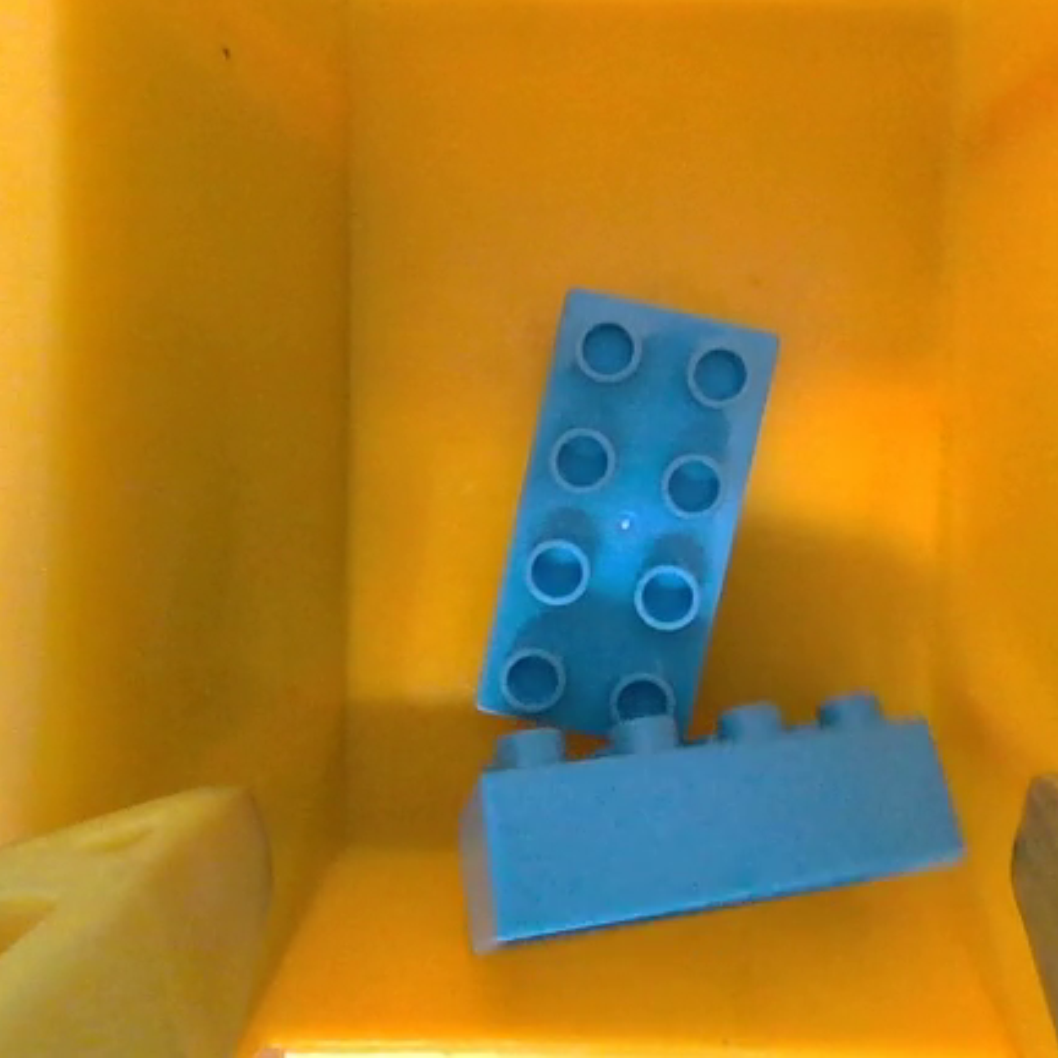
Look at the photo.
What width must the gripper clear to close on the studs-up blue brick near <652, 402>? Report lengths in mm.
About 31 millimeters
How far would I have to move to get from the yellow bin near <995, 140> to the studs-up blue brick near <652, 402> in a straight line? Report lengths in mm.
About 64 millimeters
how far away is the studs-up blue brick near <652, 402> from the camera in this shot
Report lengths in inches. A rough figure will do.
About 5 inches
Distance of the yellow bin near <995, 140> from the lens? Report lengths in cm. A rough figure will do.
About 14 centimeters
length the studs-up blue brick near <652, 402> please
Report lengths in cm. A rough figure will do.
About 6 centimeters
